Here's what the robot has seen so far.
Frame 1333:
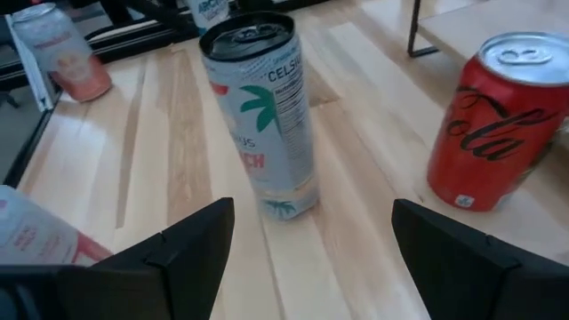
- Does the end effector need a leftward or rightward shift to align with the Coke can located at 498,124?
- Right for the Coke can located at 498,124.
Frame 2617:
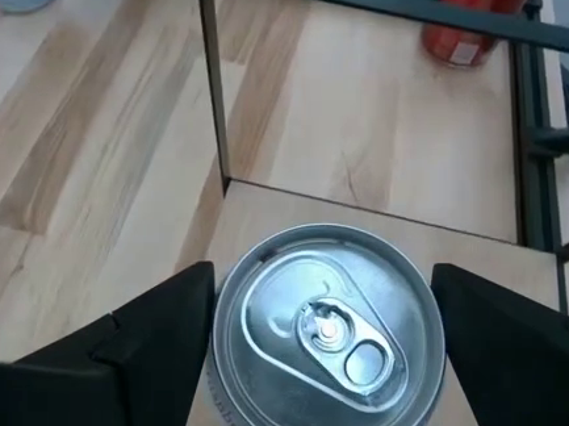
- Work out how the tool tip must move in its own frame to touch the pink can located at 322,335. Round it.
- 0 cm to the left, 1 cm down and 1 cm back to reach the pink can located at 322,335.
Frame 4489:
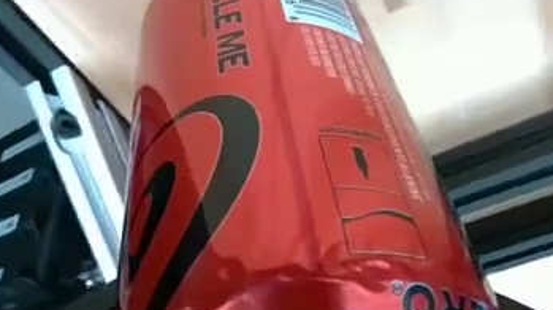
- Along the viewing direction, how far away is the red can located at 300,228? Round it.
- 7 cm or so.
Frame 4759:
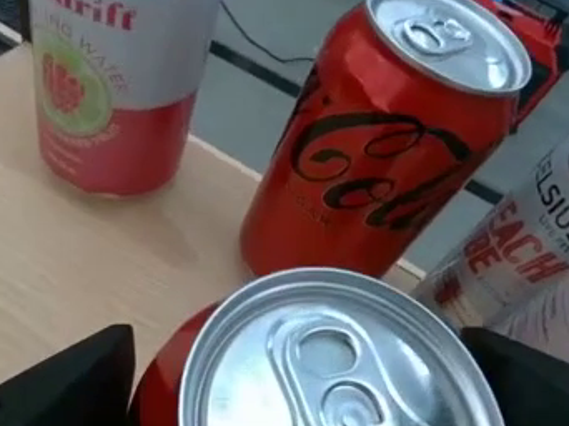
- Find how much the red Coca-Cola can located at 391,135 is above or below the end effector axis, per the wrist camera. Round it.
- A correction of 3 cm up.
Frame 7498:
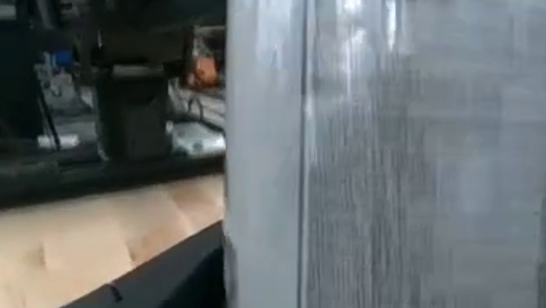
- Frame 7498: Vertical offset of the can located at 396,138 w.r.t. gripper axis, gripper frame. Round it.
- I'd say 3 cm up.
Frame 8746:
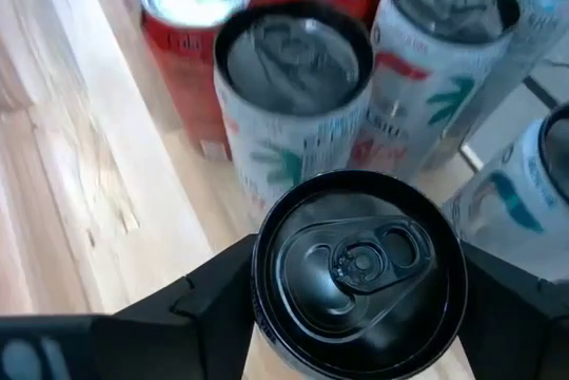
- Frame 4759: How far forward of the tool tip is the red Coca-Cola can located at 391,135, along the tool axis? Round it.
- About 6 cm, forward only.
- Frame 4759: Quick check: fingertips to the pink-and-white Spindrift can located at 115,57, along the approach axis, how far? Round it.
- Roughly 9 cm ahead of the tips.
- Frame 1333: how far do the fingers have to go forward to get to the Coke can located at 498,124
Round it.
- That'd be 7 cm.
